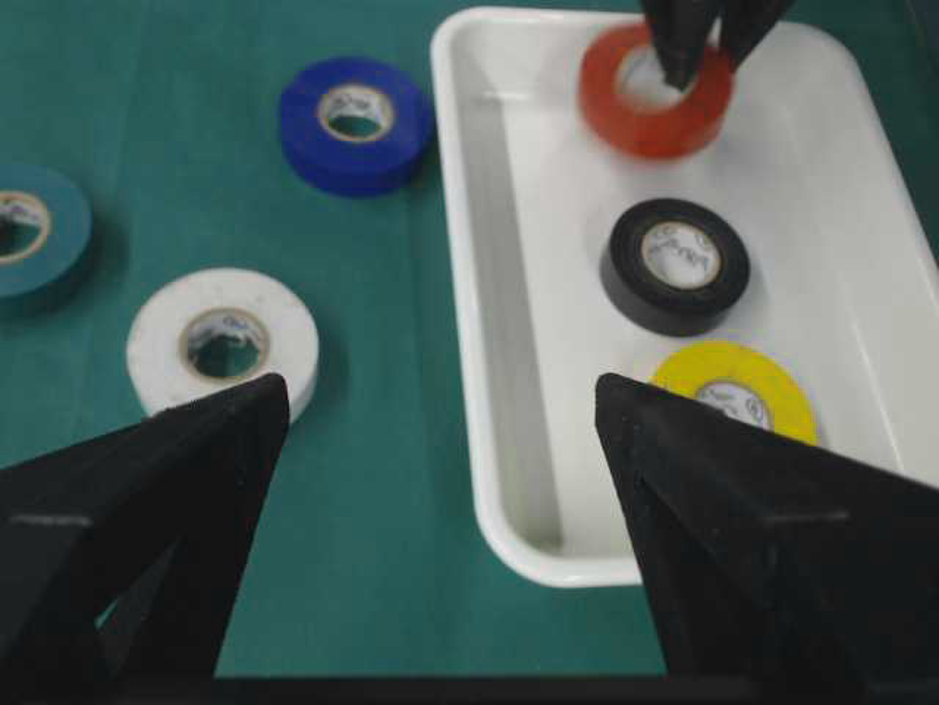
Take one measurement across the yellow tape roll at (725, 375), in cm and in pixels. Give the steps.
Real size ≈ 6.2 cm
Edges: (673, 355), (810, 411)
Apparent size = √((810 - 673)² + (411 - 355)²) = 148 px
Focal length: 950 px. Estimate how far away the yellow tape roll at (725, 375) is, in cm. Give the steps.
Depth = focal length · real size / apparent size = 950 · 6.2 / 148 = 39.8 cm
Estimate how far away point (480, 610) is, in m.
0.365
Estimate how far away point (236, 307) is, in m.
0.393
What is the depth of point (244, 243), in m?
0.429
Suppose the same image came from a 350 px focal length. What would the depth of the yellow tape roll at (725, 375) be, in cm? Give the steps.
Depth = focal length · real size / apparent size = 350 · 6.2 / 148 = 14.7 cm
